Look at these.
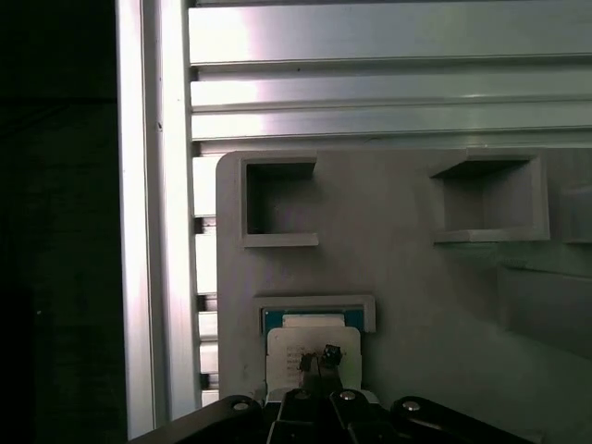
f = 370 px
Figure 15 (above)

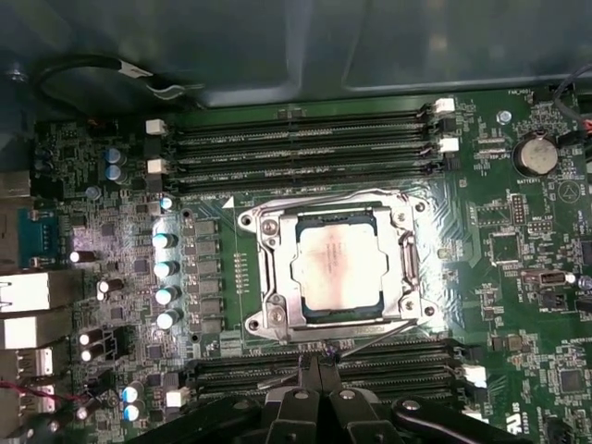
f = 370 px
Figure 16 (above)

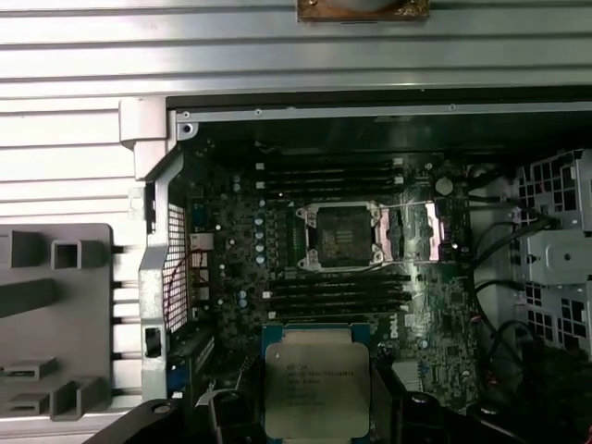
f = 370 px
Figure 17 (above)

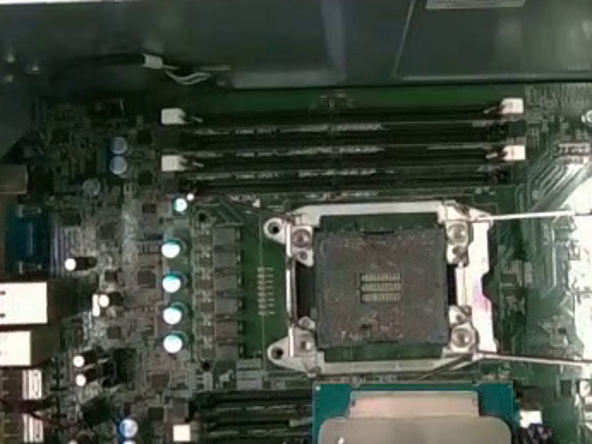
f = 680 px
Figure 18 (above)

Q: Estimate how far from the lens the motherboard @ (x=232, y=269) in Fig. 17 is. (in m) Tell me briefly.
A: I'd say 0.392 m.
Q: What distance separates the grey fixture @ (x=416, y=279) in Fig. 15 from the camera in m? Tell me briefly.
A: It's about 0.184 m away.
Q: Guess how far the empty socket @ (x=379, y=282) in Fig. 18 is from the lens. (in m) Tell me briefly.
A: Approximately 0.304 m.
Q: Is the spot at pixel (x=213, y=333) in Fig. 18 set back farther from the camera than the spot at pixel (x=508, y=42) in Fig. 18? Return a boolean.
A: True
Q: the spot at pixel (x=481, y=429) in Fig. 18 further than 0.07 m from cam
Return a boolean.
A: True
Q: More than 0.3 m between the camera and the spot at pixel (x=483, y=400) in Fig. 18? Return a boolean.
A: False
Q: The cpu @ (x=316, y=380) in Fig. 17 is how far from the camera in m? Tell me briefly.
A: I'd say 0.148 m.
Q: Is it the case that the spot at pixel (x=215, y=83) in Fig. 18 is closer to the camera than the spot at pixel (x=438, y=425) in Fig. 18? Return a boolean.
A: False
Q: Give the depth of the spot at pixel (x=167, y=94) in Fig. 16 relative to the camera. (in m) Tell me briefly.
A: The camera is 0.182 m from the spot at pixel (x=167, y=94) in Fig. 16.
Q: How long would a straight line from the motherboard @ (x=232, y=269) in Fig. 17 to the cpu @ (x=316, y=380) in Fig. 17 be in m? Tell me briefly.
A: Roughly 0.255 m.
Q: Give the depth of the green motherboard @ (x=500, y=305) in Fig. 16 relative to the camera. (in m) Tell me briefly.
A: Roughly 0.199 m.
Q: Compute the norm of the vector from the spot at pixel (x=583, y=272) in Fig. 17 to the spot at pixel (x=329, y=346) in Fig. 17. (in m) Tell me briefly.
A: Roughly 0.303 m in a straight line.
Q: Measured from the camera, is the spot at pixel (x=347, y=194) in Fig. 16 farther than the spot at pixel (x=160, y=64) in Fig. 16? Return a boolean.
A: True
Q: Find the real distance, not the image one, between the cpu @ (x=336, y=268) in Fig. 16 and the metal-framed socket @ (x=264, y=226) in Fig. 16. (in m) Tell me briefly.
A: The distance is about 0.044 m.
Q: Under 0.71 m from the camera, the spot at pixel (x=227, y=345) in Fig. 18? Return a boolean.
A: True
